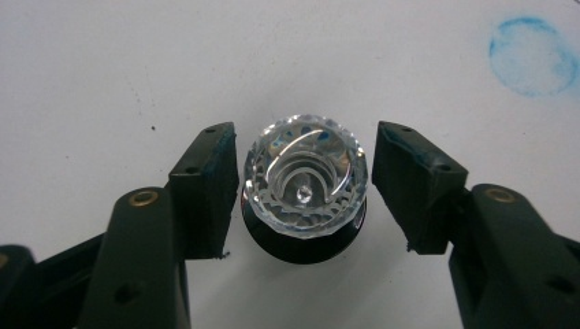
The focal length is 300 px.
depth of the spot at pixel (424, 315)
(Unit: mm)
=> Maybe 133 mm.
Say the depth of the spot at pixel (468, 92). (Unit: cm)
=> Close to 15.9 cm.
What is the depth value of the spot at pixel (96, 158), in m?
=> 0.157 m.
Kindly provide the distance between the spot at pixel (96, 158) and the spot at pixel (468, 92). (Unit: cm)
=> About 20.3 cm.
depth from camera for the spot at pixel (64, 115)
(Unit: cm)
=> It's about 16.4 cm away.
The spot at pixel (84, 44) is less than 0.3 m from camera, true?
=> Yes.
